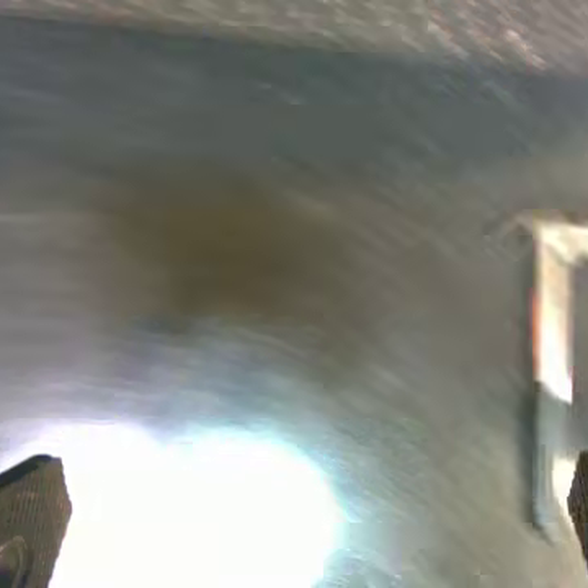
Operator: Left/right offset of the hammer at (551,368) with respect to the end effector in cm?
Robot: 13.4 centimeters to the right
Operator: Forward distance along the gripper's axis, fingertips to the hammer at (551,368) in cm?
Robot: about 19.0 centimeters
